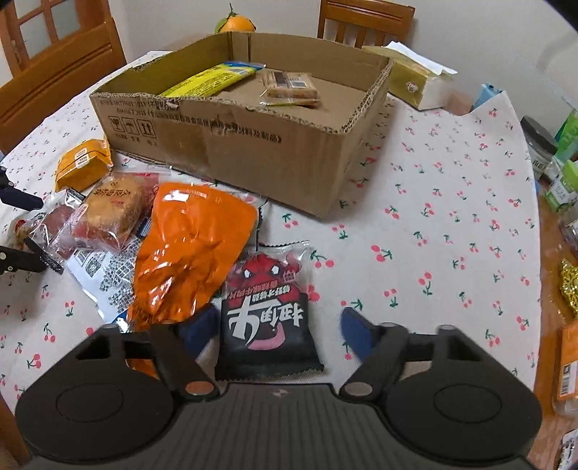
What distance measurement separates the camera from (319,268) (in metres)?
0.18

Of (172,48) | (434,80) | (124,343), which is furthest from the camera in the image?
(172,48)

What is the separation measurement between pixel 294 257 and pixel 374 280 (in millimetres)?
57

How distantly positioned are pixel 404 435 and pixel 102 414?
62 mm

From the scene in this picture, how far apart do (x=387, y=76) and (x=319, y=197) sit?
0.17 meters

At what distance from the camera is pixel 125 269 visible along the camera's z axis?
163 millimetres

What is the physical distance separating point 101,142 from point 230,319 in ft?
0.80

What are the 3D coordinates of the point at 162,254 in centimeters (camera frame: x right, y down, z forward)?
(-7.0, 0.4, 15.1)

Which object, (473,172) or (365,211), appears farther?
(473,172)

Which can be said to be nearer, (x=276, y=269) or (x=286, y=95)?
(x=276, y=269)

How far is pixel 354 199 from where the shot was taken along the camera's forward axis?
8.39 inches

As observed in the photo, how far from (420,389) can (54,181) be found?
1.214 ft

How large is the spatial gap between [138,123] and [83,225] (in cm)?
9.9

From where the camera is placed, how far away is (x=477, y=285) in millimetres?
172

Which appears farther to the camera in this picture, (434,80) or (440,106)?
(440,106)

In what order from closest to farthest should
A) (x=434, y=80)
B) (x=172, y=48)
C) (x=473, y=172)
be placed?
1. (x=473, y=172)
2. (x=434, y=80)
3. (x=172, y=48)

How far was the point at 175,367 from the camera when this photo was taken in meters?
0.07

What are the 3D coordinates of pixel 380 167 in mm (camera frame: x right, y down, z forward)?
(96, -77, 237)

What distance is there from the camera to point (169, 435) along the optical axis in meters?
0.04

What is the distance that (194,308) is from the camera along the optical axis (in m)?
0.15

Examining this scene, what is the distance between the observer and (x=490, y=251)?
0.19 metres

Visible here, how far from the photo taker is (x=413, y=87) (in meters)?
0.29

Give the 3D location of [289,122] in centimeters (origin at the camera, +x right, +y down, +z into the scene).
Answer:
(0.6, -7.1, 14.1)
